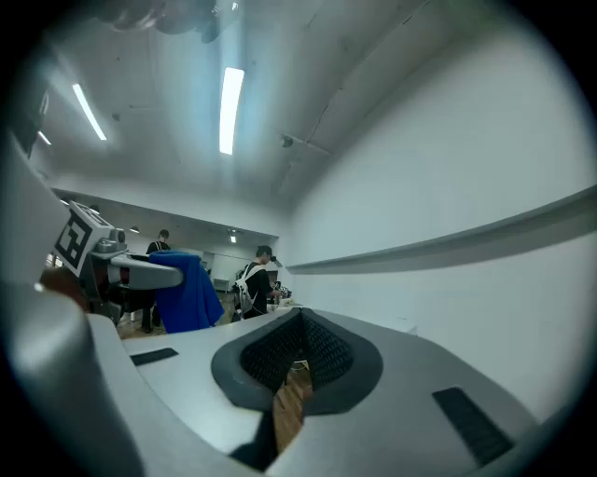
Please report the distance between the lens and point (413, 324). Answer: 61 cm
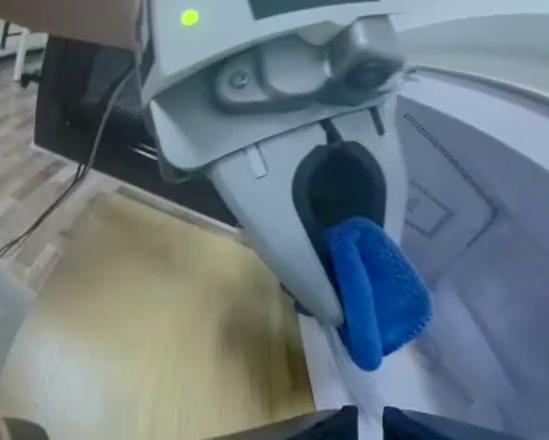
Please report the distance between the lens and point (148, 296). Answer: 21 cm
